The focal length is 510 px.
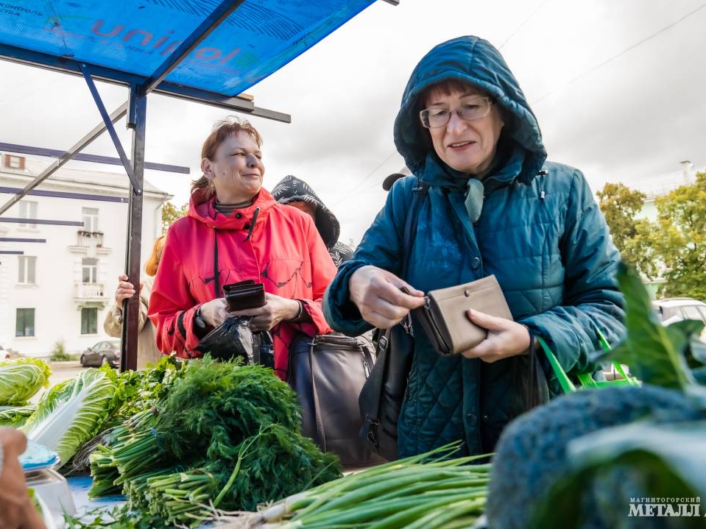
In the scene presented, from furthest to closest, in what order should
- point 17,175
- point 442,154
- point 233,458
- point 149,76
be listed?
point 17,175, point 149,76, point 442,154, point 233,458

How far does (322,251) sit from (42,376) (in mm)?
1821

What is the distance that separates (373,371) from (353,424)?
0.63 metres

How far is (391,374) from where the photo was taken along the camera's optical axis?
1.83 meters

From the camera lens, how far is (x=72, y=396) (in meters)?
2.30

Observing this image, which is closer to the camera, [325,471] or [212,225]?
[325,471]

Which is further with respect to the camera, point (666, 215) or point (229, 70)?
point (666, 215)

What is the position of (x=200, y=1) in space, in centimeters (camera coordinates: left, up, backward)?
(83, 143, -275)

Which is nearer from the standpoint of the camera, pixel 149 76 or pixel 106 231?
pixel 149 76

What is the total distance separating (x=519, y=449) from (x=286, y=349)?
221 cm

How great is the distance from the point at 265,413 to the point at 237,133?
193 centimetres

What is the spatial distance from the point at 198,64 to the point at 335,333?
6.83 ft

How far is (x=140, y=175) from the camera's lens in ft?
11.3

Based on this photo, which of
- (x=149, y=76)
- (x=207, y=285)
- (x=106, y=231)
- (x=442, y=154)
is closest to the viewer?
(x=442, y=154)

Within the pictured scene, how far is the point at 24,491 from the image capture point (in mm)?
736

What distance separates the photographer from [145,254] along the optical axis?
3165cm

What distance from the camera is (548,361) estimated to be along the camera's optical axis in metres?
1.47

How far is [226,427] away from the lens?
156cm

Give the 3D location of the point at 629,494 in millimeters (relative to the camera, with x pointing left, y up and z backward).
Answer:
(-202, -168, -375)

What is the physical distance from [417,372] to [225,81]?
2836mm

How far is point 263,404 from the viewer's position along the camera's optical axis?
5.34 ft

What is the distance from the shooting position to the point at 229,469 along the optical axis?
1.47 metres

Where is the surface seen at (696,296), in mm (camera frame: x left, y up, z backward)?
(-19154, -1804, -28651)
